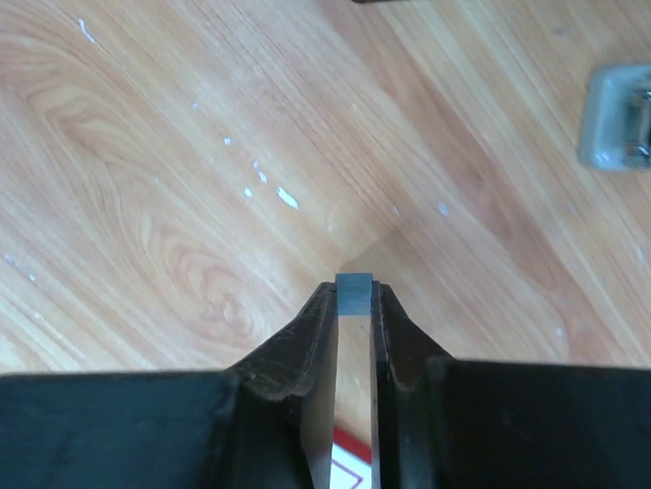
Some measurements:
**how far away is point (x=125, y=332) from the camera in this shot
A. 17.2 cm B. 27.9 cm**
A

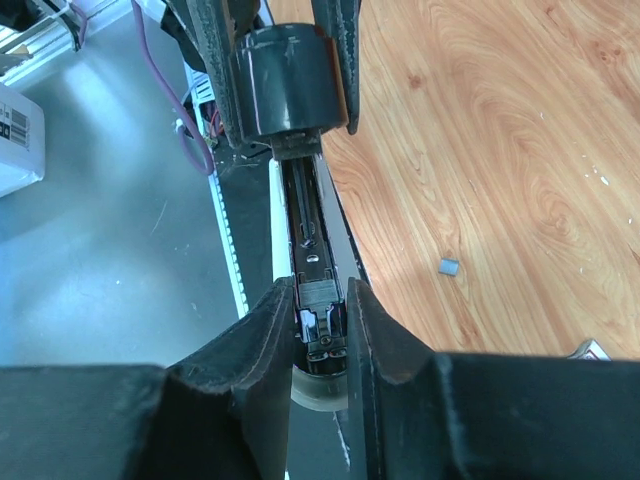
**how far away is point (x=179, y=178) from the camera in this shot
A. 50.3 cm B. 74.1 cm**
A

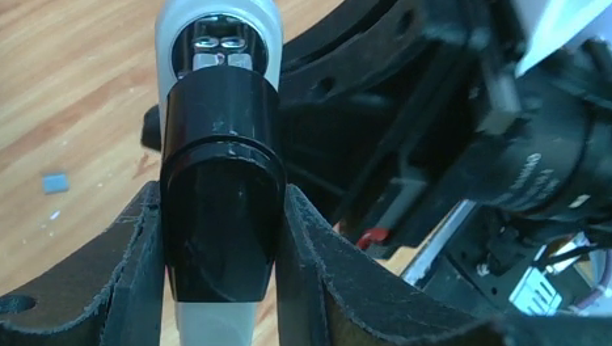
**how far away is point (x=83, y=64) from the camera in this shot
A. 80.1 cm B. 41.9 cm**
B

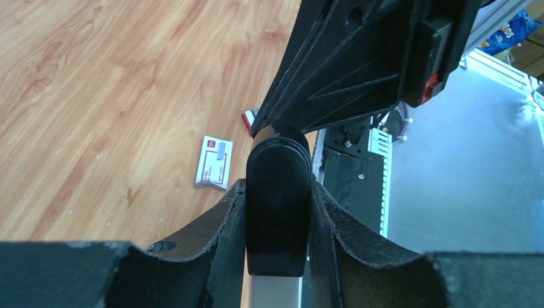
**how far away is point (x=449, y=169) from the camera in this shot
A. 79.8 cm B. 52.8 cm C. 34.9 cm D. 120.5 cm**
B

